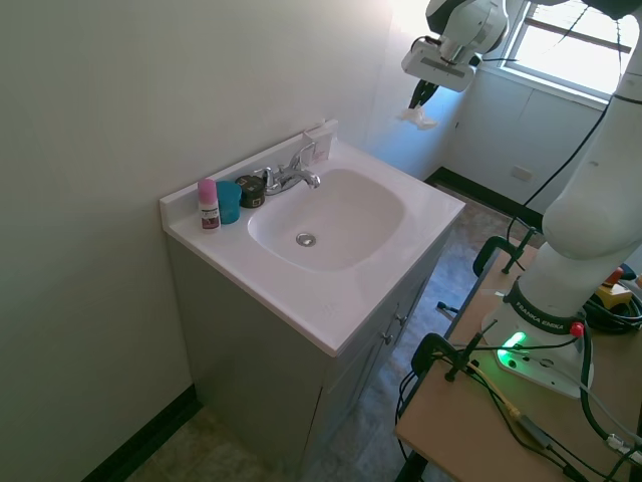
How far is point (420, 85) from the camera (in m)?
1.058
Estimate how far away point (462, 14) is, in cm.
81.6
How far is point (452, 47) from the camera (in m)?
0.951
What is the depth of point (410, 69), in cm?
100.0
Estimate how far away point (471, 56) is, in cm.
98.0
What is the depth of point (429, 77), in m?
1.026
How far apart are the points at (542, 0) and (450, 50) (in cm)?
29.0
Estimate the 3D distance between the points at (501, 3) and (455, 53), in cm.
13.9
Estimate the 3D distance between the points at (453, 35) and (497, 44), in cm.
9.6
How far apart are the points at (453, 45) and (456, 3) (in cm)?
17.3
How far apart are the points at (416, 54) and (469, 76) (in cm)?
17.2
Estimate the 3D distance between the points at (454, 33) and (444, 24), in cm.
3.3
